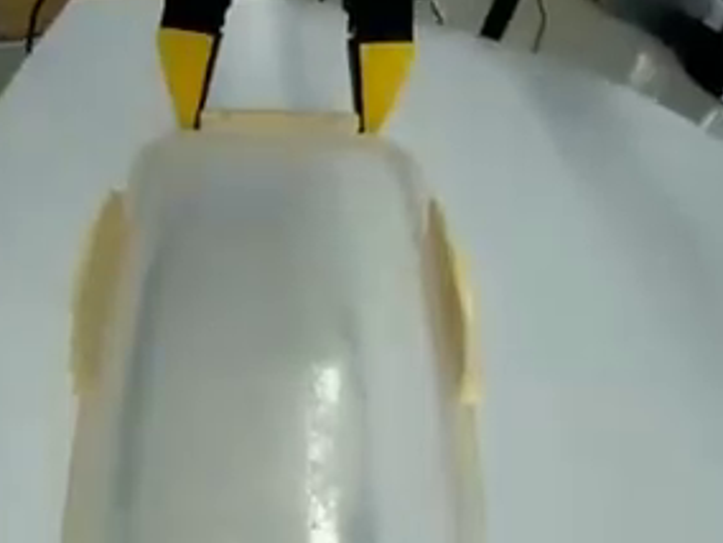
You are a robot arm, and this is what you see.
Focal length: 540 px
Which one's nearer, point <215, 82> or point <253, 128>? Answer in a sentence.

Between point <215, 82> and point <253, 128>, the one more in the foreground is point <253, 128>.

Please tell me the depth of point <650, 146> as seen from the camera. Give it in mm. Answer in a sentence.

In this image, the depth of point <650, 146> is roughly 559 mm.

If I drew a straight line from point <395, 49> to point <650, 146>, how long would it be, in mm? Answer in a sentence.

A straight line from point <395, 49> to point <650, 146> would be 498 mm long.

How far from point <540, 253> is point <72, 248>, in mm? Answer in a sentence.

The distance from point <72, 248> to point <540, 253> is 295 mm.

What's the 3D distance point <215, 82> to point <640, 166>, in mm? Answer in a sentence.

The distance from point <215, 82> to point <640, 166> is 417 mm.

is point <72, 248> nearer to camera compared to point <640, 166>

Yes

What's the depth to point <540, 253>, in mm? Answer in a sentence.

The range from the camera to point <540, 253> is 362 mm.

